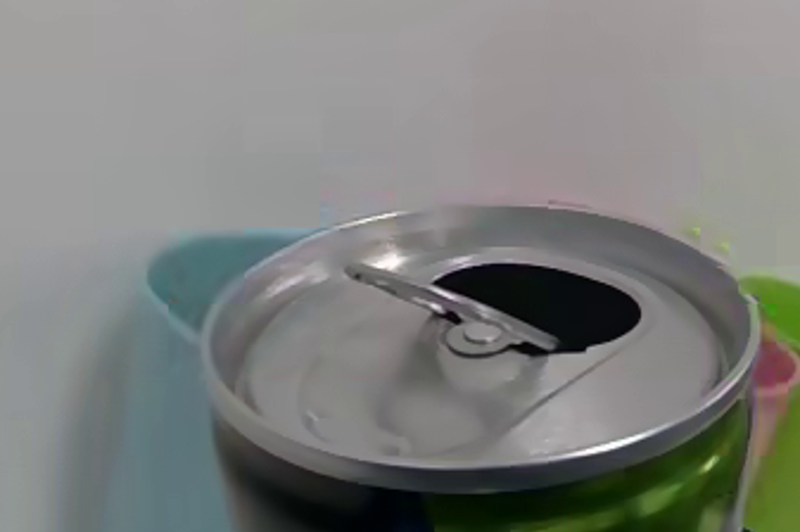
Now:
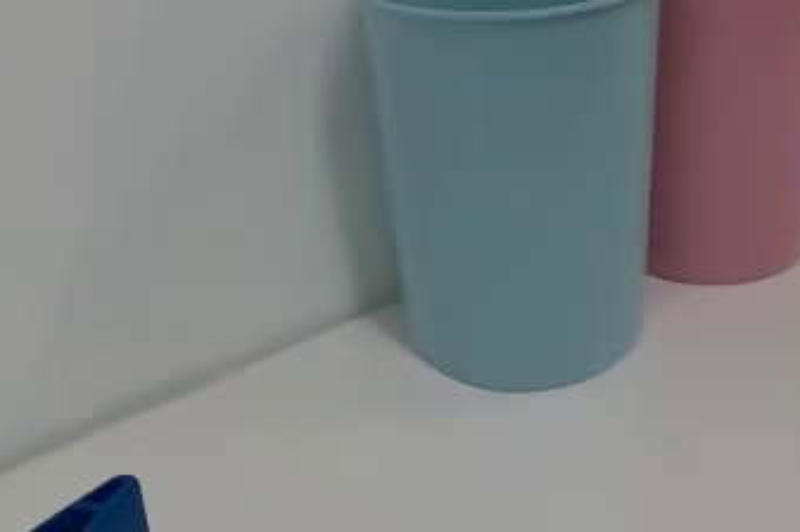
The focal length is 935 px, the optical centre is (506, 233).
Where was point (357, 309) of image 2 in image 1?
out of view
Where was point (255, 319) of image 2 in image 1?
out of view
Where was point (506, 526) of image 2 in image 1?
out of view
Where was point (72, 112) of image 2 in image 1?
out of view
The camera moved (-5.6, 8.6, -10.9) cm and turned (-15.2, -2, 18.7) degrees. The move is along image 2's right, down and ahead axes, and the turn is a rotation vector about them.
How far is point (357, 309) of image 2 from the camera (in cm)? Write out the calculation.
Match in image 1: out of view, so can't triangulate
Depth by eye ~ 61.8 cm
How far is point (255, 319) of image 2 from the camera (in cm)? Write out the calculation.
Match in image 1: out of view, so can't triangulate
Depth by eye ~ 57.4 cm
